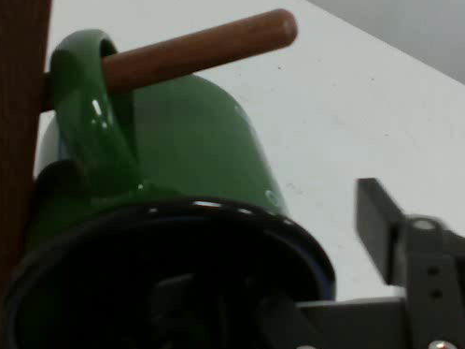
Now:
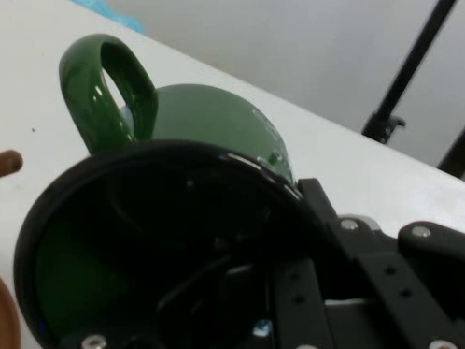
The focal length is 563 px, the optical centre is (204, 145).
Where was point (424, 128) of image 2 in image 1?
out of view
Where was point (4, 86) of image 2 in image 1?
[138, 21]
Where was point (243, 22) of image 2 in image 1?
[369, 3]
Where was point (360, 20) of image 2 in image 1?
out of view
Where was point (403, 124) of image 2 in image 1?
out of view
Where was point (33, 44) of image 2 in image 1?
out of view
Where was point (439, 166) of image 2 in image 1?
out of view
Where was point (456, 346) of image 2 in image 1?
on the gripper
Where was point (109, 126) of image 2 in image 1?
moved
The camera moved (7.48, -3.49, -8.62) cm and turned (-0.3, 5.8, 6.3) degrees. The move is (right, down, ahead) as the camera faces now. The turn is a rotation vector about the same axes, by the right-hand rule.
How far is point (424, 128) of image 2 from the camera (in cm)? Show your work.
In image 1: out of view, so can't triangulate
Depth by eye ≈ 103.9 cm
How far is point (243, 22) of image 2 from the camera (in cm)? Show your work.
In image 1: (369, 3)
Lens distortion: small
Without the rotation = (369, 3) rotated by (0.3, -5.8, -6.3) degrees = (293, -11)
Shift in x = 293 − 243 = 50 px
Pixels from centre = 293 − 204 = 89 px
Depth = (focal length × move right − pixels from centre × move ahead) ÷ shift = (563 × 7.48 − 89 × (-8.62)) ÷ 50 = (4211.24 − (-767.18)) ÷ 50 = 4978.42 ÷ 50 = 99.6 cm
